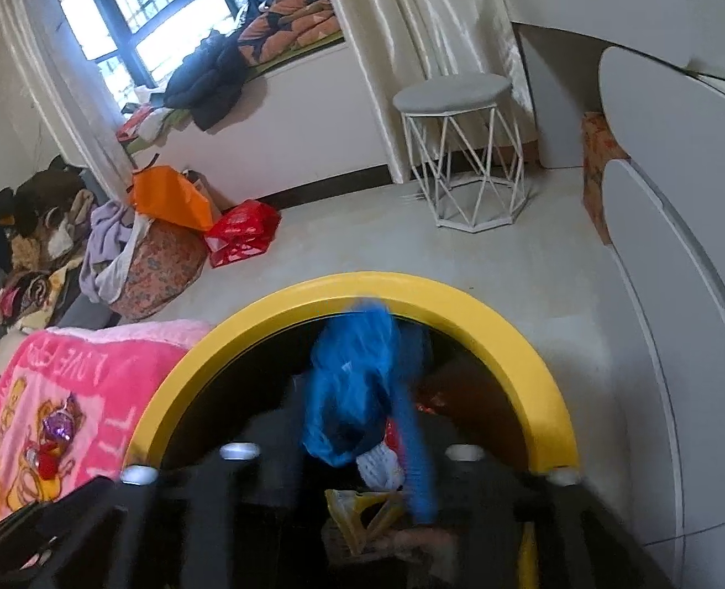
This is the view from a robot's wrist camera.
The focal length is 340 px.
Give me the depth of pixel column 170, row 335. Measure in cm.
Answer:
About 31.6 centimeters.
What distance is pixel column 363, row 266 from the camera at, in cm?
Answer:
110.9 centimeters from the camera.
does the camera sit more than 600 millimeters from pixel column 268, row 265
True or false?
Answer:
True.
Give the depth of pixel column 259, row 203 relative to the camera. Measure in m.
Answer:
Somewhere near 1.489 meters.
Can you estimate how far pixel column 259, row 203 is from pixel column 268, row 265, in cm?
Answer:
Roughly 36.7 centimeters.
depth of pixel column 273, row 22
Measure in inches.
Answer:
Estimated at 37.1 inches.
